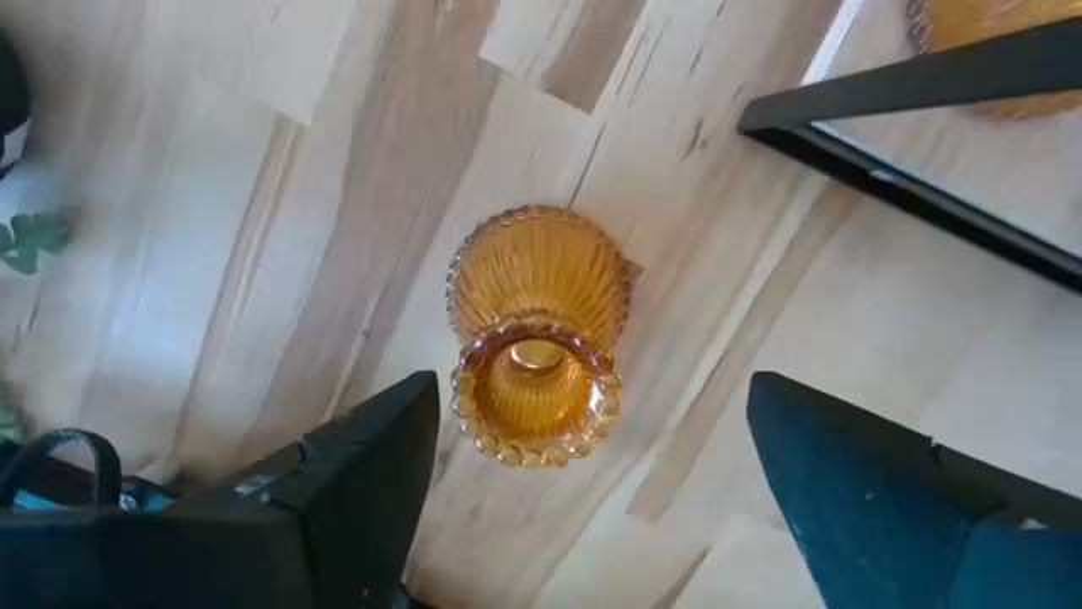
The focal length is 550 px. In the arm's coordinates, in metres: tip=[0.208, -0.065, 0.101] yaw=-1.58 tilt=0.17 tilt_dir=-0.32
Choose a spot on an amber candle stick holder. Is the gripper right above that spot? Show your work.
Amber candle stick holder: at (550, 242)
Spot straight below the gripper: (557, 307)
Gap right in the image ≈ -0.004 m
Gap up in the image ≈ 0.027 m
Image right, in the arm's axes = (cos(yaw), sin(yaw)) = (cos(-1.58), sin(-1.58)) = (-0.009, -1.000)
Image up, in the arm's axes = (-sin(yaw), cos(yaw)) = (1.000, -0.009)
Move = gap right × image right + gap up × image up = -0.004 × (-0.009, -1.000) + 0.027 × (1.000, -0.009) = (0.027, 0.004) m
Target = tip + move = (0.208, -0.065) + (0.027, 0.004) = (0.235, -0.061) m
Length of the move = √(0.027² + 0.004²) = 0.027 m
Lined up (within 0.02 m)? 0.027 ≥ 0.02, so no
